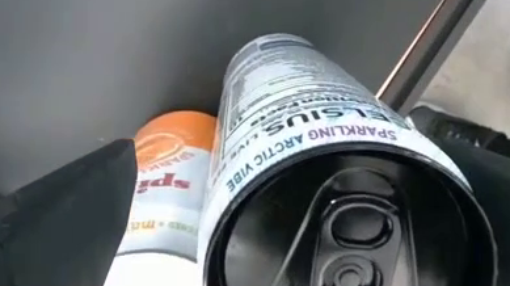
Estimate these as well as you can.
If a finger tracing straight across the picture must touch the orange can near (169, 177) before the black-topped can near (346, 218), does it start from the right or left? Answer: left
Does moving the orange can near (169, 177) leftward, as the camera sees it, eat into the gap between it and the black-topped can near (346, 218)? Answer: no
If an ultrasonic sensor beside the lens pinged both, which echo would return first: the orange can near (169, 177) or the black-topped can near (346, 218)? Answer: the black-topped can
